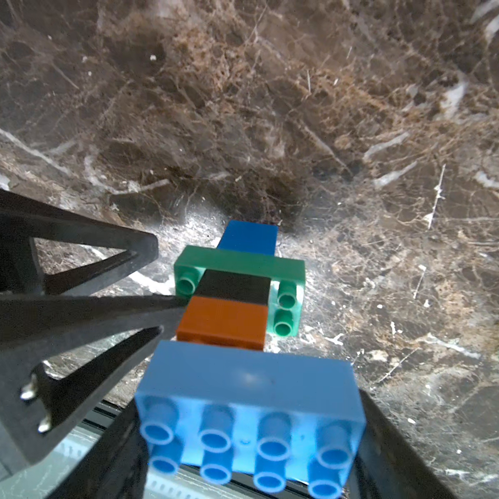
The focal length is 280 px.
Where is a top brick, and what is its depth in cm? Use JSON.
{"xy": [248, 389], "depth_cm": 8.0}
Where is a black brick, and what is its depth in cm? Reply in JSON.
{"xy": [233, 285], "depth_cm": 12.1}
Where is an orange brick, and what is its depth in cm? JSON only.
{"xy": [223, 319], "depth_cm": 10.5}
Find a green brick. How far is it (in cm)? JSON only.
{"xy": [286, 298], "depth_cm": 13.1}
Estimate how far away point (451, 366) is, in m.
0.210
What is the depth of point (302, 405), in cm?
7.7
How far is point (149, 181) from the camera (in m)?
0.181
